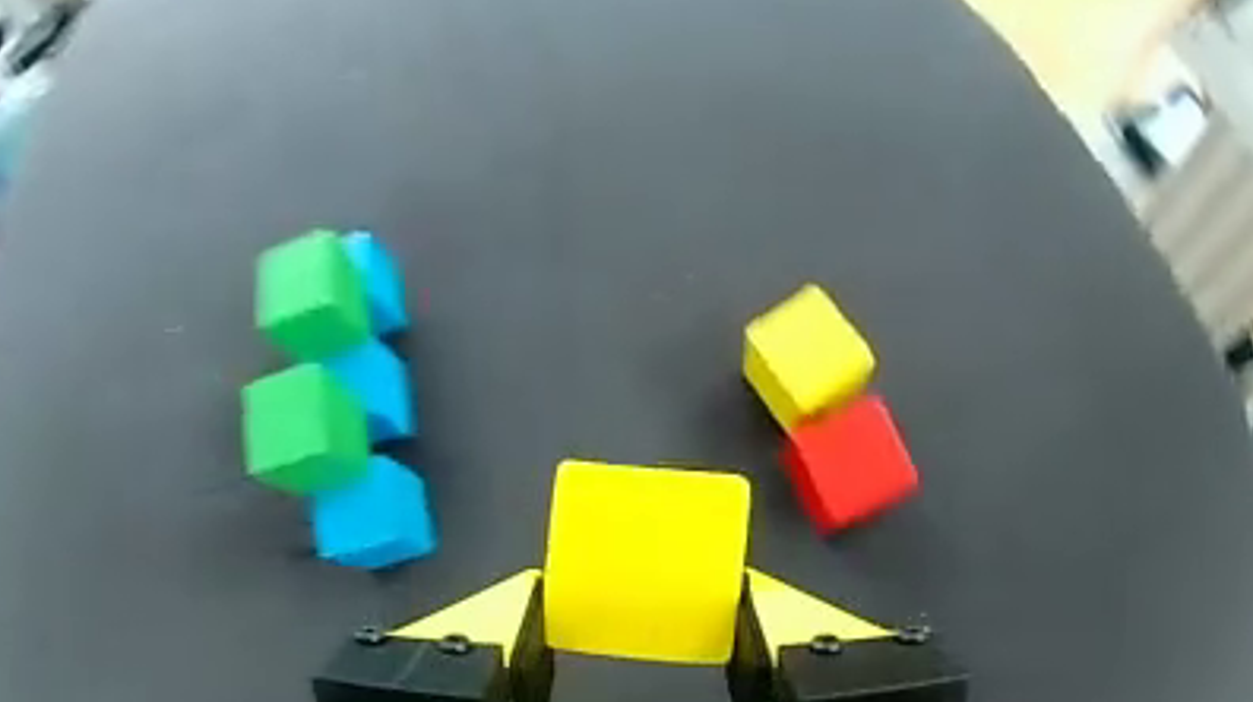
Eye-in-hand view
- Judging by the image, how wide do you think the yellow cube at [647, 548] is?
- about 3.2cm
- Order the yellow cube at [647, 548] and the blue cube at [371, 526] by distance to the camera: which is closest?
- the yellow cube
